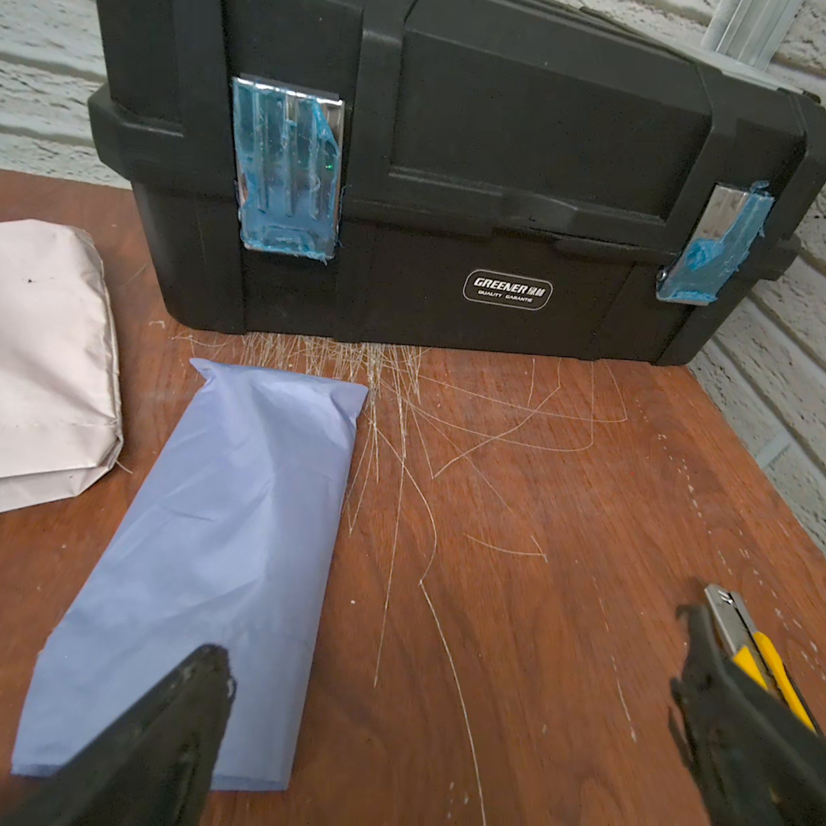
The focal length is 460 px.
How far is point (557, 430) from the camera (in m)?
0.301
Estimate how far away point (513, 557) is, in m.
0.230
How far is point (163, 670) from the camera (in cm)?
14.5
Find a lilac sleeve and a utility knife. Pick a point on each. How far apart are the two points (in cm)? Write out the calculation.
Lilac sleeve: at (220, 558), depth ≈ 17.5 cm
Utility knife: at (762, 659), depth ≈ 22.8 cm
Difference across the image ≈ 24.7 cm
Depth difference = 22.8 - 17.5 = 5.3 cm
Straight-line distance = √(difference across the image² + depth difference²) = √(24.7² + 5.3²) = 25.3 cm
